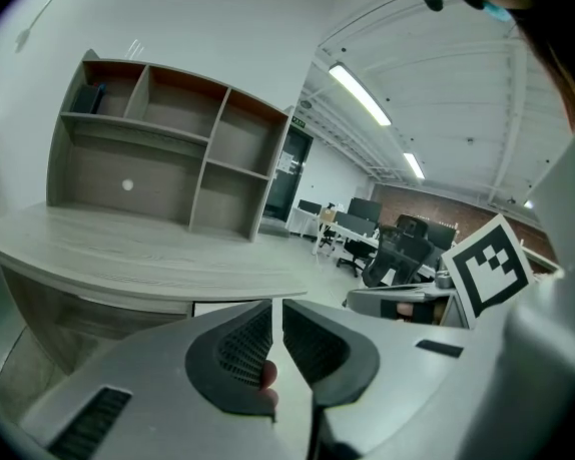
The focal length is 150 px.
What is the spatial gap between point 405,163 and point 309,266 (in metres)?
3.654

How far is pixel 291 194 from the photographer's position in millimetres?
3856

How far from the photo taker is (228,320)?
0.234 ft

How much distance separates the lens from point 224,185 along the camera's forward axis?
1.980 feet

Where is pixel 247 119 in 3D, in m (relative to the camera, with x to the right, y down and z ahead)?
(-0.162, -0.471, 0.548)

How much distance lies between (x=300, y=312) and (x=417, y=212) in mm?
5488

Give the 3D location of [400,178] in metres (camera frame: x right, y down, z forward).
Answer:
(3.699, -1.650, 4.250)

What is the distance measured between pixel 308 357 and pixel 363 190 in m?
5.627

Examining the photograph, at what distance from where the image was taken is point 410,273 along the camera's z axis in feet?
3.845

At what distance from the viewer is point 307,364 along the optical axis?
3.03 inches

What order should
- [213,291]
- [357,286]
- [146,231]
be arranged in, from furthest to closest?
[357,286] > [146,231] > [213,291]

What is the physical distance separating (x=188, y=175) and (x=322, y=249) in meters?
3.416

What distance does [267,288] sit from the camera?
35.2cm

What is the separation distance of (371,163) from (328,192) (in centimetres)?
169.8

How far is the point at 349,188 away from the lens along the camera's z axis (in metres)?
4.541

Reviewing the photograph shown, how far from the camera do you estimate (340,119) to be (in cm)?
249.4

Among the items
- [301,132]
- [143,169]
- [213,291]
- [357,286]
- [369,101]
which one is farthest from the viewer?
[301,132]

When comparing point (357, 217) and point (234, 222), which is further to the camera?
point (357, 217)

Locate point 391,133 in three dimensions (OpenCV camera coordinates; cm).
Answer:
(195.3, -177.2, 226.5)

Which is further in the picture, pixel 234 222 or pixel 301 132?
pixel 301 132

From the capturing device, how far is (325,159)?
3.836 meters

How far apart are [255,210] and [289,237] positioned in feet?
10.247

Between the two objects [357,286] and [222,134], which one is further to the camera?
[357,286]
